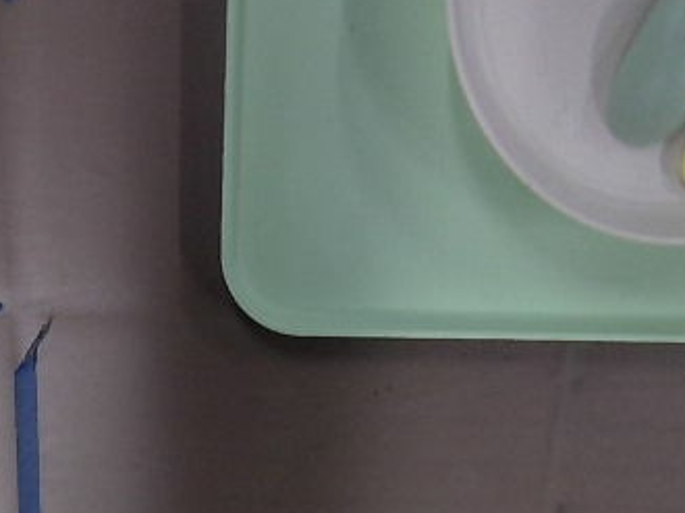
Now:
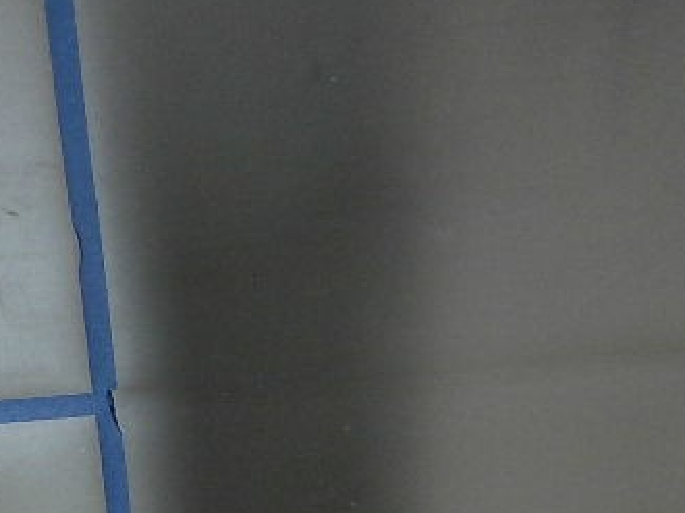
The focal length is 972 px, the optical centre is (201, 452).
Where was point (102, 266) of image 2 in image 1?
out of view
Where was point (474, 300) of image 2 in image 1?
out of view
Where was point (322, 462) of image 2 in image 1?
out of view
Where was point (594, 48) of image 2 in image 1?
out of view
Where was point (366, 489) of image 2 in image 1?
out of view
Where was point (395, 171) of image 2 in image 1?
out of view
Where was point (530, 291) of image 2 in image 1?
out of view
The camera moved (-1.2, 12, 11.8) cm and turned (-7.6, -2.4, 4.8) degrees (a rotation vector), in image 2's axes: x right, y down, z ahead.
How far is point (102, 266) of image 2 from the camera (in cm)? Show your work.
In image 1: out of view, so can't triangulate
Estimated depth ≈ 37.2 cm
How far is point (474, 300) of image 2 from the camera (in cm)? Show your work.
In image 1: out of view, so can't triangulate
Estimated depth ≈ 37.8 cm
